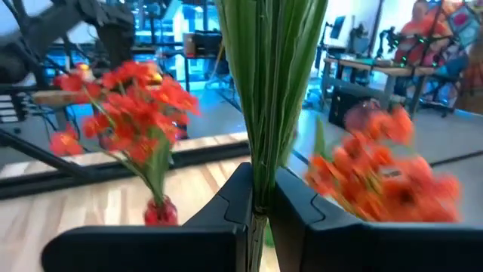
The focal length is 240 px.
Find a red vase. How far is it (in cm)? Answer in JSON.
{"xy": [160, 215], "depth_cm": 36.7}
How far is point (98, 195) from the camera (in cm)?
58.5
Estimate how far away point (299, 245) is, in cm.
6.3
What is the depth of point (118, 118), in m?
0.280
